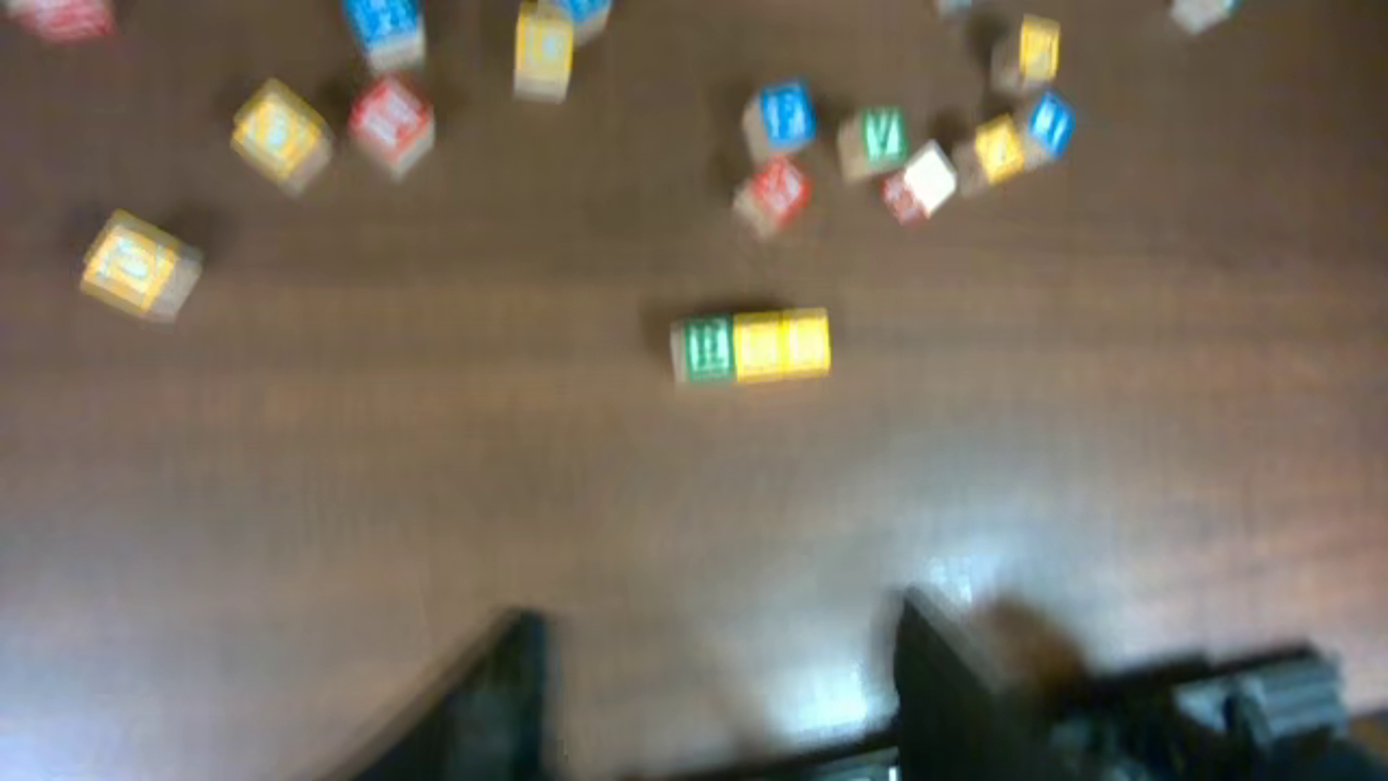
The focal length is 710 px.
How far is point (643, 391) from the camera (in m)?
0.429
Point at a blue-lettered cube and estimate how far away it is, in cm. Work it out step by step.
Pixel: (777, 118)
Endpoints: (770, 88), (787, 155)
Apparent size = √((787 - 770)² + (155 - 88)²) = 69 px
Physical size ≈ 4.0 cm
Distance from the camera = focal length × physical size / apparent size = 710 × 4.0 / 69 = 41.2 cm
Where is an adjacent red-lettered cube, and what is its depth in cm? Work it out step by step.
Pixel: (393, 116)
Endpoints: (367, 152), (422, 97)
Apparent size = √((422 - 367)² + (152 - 97)²) = 78 px
Physical size ≈ 4.1 cm
Distance from the camera = focal length × physical size / apparent size = 710 × 4.1 / 78 = 37.3 cm
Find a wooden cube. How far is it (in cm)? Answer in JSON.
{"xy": [142, 272], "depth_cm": 33.0}
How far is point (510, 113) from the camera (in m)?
0.407
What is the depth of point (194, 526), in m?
0.363
